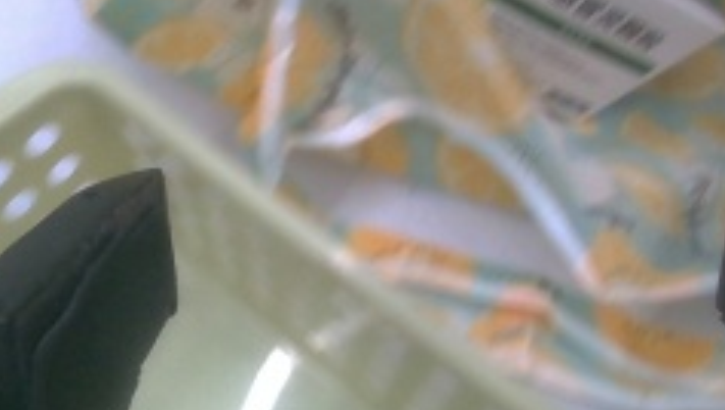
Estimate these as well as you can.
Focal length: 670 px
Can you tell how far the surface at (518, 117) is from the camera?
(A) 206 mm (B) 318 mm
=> (A)
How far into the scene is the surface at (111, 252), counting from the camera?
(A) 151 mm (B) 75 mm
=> (B)
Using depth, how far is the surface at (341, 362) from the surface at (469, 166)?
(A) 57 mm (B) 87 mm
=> (B)
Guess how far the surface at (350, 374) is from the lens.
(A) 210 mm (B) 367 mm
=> (A)
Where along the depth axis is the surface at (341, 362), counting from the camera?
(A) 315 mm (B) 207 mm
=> (B)
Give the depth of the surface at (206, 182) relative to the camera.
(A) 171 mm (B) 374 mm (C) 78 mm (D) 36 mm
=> (A)
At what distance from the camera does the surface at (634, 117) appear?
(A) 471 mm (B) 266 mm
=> (B)
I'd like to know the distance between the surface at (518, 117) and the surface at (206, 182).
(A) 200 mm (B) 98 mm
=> (B)
